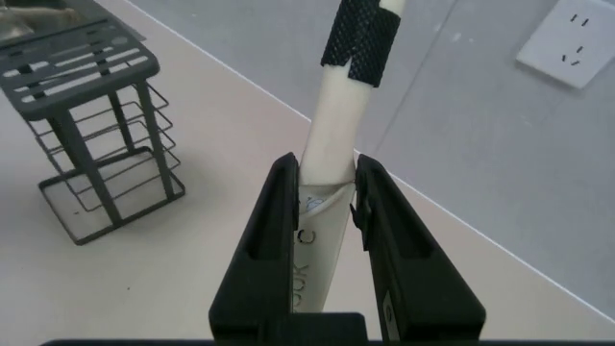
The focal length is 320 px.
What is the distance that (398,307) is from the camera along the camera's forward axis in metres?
0.069

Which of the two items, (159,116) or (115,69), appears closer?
(115,69)

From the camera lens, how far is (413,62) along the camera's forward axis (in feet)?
1.553

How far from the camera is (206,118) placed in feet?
1.881

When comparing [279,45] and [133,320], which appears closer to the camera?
[133,320]

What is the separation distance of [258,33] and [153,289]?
50.0cm

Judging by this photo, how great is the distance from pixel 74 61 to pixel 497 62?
1.573 feet

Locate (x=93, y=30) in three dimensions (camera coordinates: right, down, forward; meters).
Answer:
(-0.215, -0.148, 0.321)

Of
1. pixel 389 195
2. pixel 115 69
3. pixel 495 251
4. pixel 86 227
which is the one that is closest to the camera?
pixel 389 195

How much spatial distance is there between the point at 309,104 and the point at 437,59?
0.253m

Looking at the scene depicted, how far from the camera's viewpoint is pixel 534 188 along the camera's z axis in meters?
0.452

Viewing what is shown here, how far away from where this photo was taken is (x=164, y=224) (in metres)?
0.419

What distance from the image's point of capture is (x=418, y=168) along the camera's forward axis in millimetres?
558

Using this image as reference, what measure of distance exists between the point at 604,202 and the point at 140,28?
0.921m

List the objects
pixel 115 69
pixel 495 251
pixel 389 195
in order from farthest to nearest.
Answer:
pixel 495 251 → pixel 115 69 → pixel 389 195

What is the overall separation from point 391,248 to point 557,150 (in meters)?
0.459

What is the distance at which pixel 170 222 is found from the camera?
42.3cm

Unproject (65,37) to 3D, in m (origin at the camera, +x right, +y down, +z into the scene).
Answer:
(-0.235, -0.135, 0.310)

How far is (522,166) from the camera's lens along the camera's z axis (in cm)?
44.8

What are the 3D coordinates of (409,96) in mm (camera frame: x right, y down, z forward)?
(172, -125, 507)

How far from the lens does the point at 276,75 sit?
640 millimetres

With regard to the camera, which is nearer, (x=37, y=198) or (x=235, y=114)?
(x=37, y=198)

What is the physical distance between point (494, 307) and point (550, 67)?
0.329 metres
